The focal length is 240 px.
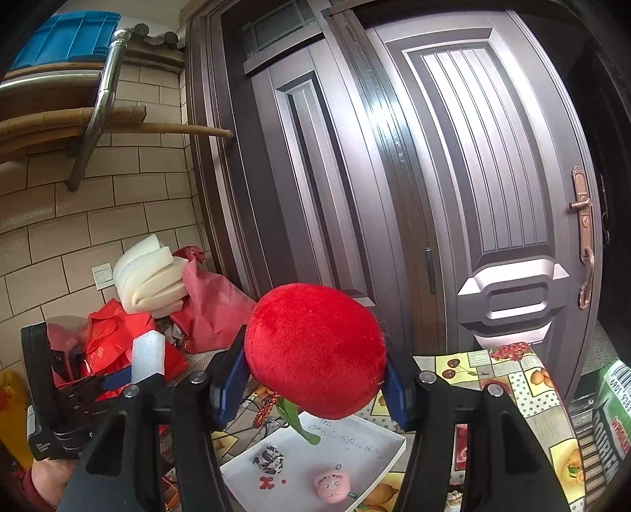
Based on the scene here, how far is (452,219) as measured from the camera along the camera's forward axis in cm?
74.1

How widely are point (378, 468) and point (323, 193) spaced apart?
90.9 cm

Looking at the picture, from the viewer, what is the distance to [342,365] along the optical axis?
8.3 cm

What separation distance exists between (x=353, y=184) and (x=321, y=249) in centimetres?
29.6

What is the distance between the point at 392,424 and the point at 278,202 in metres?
0.932

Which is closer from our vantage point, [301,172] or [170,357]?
[170,357]

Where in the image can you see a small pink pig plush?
[333, 485]

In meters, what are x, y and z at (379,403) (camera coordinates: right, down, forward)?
(0.170, 0.347, 0.529)

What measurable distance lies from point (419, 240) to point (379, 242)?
19.5 cm

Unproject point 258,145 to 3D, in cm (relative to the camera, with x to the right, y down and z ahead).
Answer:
(-23.8, -52.6, 94.8)

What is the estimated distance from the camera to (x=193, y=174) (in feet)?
3.391

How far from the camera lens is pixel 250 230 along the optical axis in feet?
3.023

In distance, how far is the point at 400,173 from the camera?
25.98 inches

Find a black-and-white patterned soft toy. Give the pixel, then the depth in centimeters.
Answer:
(270, 461), 37.2 centimeters

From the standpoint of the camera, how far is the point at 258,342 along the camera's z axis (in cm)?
9.1

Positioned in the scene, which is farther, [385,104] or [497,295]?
[497,295]

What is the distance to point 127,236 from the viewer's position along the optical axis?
756 mm

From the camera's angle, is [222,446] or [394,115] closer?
[222,446]

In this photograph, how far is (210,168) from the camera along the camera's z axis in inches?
35.55
